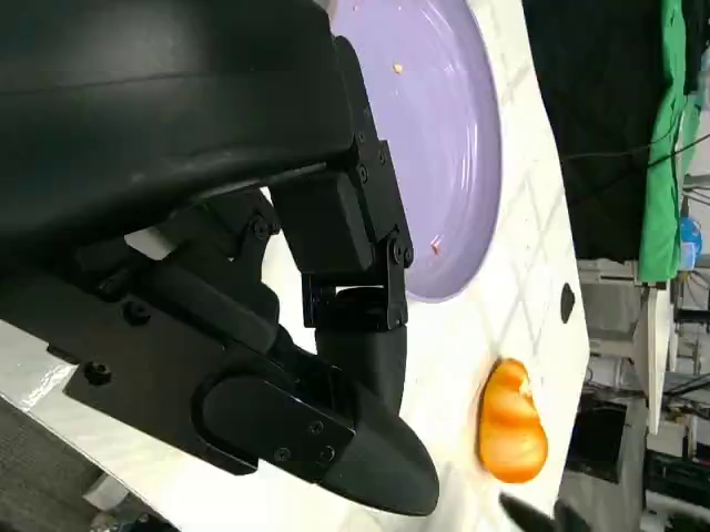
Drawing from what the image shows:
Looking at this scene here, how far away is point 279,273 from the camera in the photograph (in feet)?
0.688

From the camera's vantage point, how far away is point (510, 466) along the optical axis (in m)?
0.381
